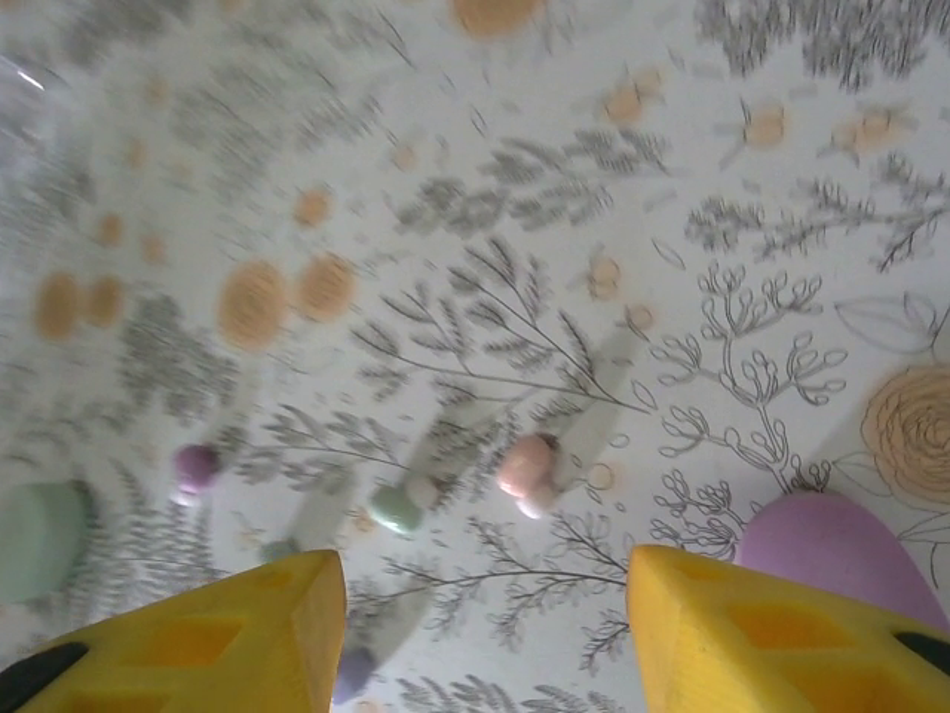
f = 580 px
How far is the green case @ (37, 538) beyond where the jaws currently end, along the gripper axis?
A) 14cm B) 10cm C) 21cm D) 7cm
A)
How far from the camera would you say the lilac case @ (839, 557) is?
A) 14cm B) 21cm
A)
how far left-right is the lilac case @ (839, 557) relative to the hand
A) left: 9cm B) right: 9cm
B)
To get my fingers lined up with the green case @ (37, 538), which way and how far do I move sideways?
A) right: 21cm B) left: 21cm
B)
